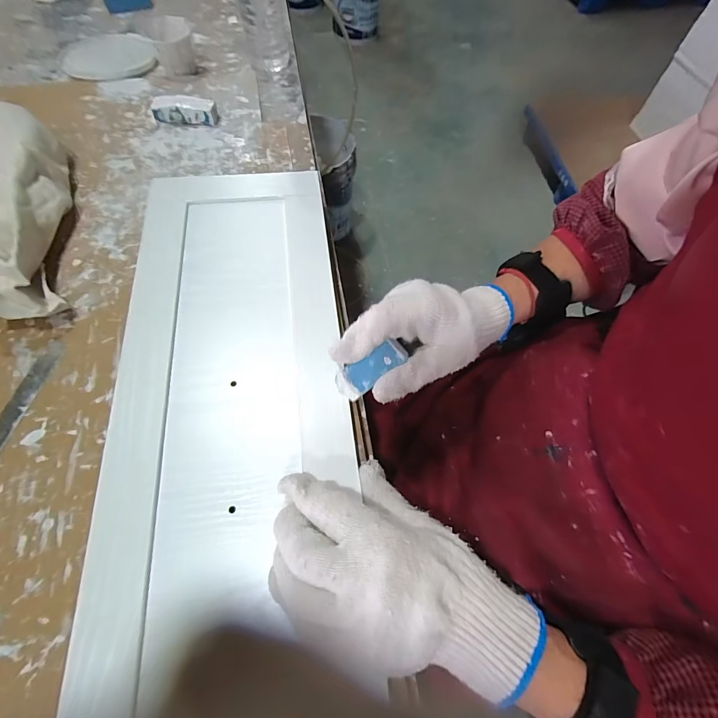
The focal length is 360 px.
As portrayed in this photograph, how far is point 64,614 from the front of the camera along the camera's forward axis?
0.227 meters

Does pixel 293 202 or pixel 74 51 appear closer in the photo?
pixel 293 202

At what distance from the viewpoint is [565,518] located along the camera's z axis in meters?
0.249

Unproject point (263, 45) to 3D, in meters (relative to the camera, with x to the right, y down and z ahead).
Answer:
(-0.130, -0.427, 0.497)

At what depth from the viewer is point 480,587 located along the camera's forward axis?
0.203 metres

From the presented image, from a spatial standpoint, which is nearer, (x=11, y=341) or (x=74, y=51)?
(x=11, y=341)

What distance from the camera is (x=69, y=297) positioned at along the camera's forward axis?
33.1cm

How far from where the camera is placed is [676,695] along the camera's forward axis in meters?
0.184

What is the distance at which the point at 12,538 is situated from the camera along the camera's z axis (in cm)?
24.4

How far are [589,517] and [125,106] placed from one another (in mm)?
657

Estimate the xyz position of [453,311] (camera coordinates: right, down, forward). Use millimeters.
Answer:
(67, -33, 257)

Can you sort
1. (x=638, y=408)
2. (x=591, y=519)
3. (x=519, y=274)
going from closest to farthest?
1. (x=638, y=408)
2. (x=591, y=519)
3. (x=519, y=274)

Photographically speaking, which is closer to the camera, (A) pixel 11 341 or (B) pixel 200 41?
(A) pixel 11 341

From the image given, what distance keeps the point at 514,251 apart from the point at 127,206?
54.57 inches

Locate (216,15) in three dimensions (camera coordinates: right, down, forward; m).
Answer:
(-0.230, -0.556, 0.590)

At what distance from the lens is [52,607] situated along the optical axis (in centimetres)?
22.9

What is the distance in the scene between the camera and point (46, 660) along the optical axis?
0.217 m

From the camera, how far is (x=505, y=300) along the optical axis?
0.293 metres

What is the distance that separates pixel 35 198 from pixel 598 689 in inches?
21.52

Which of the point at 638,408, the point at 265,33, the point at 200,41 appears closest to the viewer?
the point at 638,408

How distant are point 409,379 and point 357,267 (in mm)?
1165

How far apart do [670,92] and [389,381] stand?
2.017 m

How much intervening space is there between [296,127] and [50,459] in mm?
446
